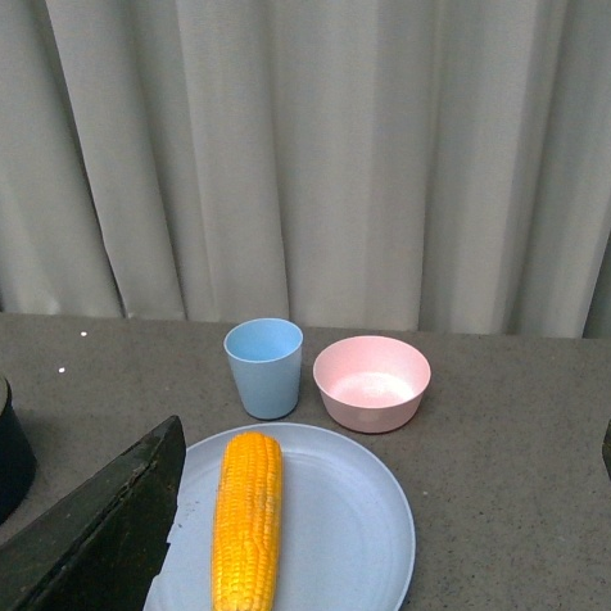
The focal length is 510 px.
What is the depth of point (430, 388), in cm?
57.0
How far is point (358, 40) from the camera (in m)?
0.50
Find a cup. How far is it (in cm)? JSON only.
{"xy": [262, 347], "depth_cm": 54.6}
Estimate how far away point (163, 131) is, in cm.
57.9
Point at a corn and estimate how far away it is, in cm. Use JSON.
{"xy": [248, 499], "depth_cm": 38.1}
